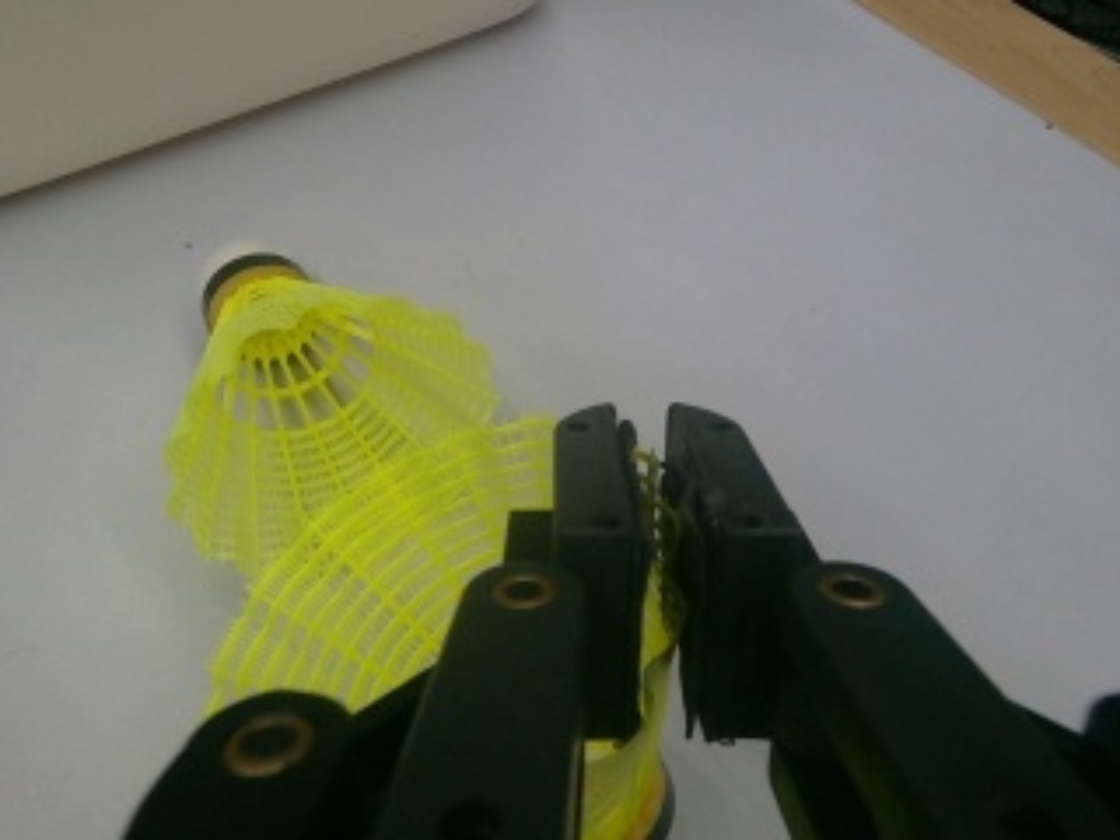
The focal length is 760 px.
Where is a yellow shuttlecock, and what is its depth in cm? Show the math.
Position in the image: (344, 376)
Edges: (221, 267), (359, 479)
Size in the image = √((359 - 221)² + (479 - 267)²) = 253 px
Physical size ≈ 5.8 cm
Depth = focal length × physical size / size in the image = 760 × 5.8 / 253 = 17.4 cm
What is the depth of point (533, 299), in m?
0.211
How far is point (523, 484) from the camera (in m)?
0.177
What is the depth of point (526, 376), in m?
0.198
